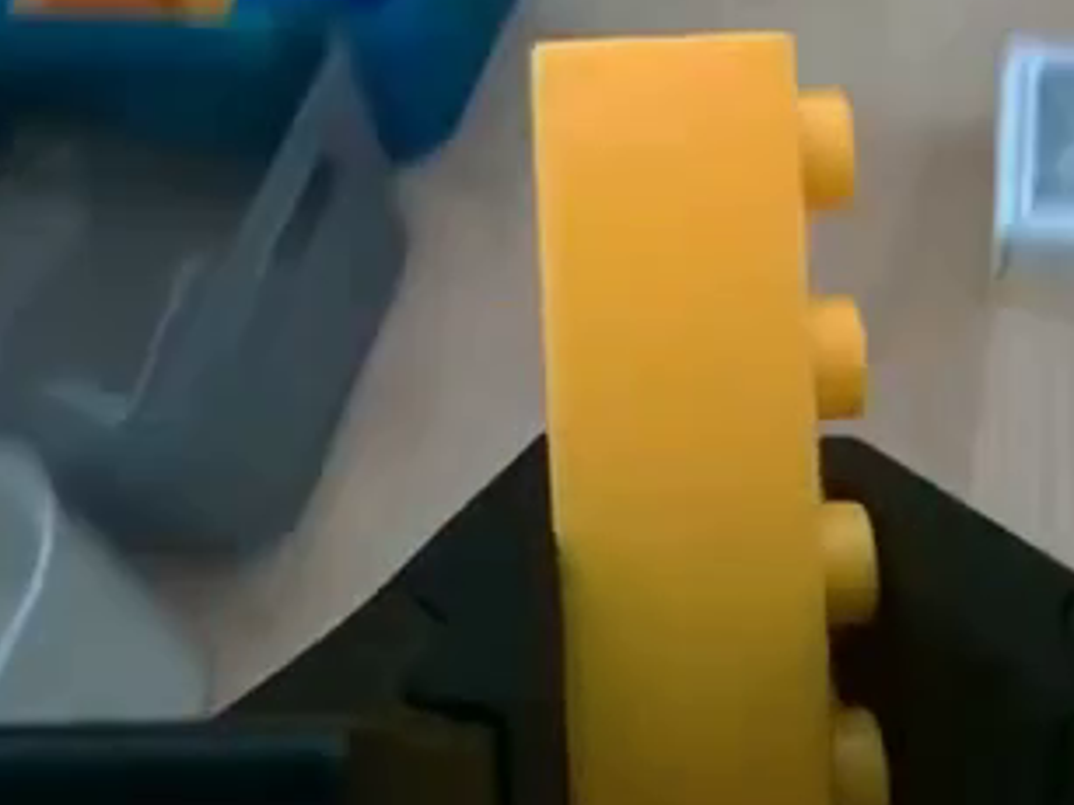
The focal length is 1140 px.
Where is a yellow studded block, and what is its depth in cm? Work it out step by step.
Pixel: (701, 365)
Endpoints: (554, 475), (816, 462)
Apparent size = sqrt((816 - 554)^2 + (475 - 462)^2) = 262 px
Actual size ≈ 1.9 cm
Depth = focal length * actual size / apparent size = 1140 * 1.9 / 262 = 8.3 cm
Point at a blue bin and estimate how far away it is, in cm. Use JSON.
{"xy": [197, 85], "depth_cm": 33.3}
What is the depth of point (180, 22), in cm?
31.6
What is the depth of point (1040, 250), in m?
0.285
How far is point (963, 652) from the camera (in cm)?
7.1
